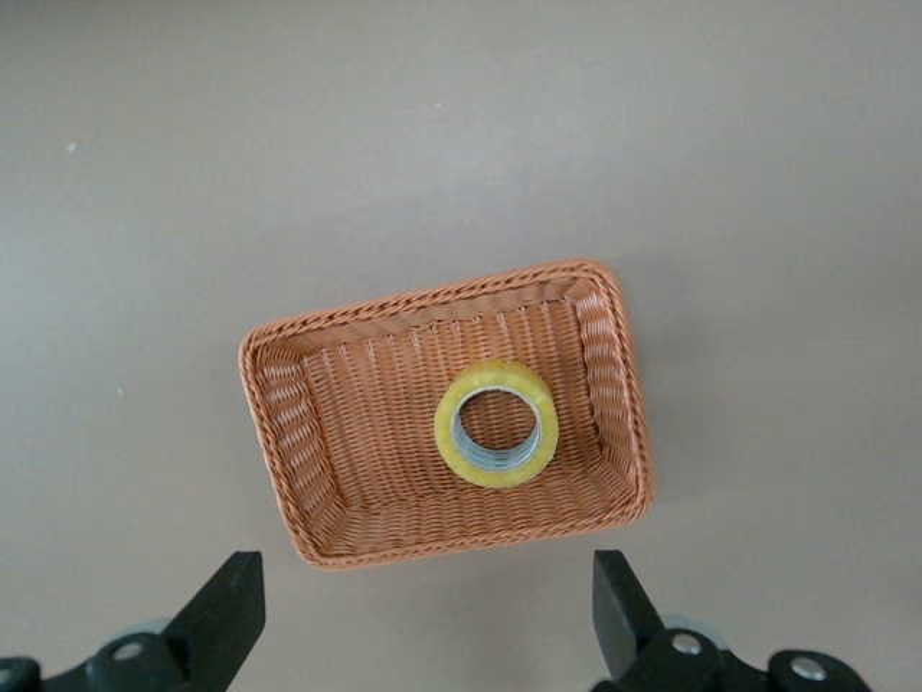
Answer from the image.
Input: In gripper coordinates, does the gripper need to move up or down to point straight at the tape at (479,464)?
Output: down
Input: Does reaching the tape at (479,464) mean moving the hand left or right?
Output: right
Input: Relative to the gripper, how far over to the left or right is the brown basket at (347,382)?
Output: 10.8 cm to the left
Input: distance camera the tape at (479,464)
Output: about 51.8 cm
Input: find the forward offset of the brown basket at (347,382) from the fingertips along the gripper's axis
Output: about 39.5 cm
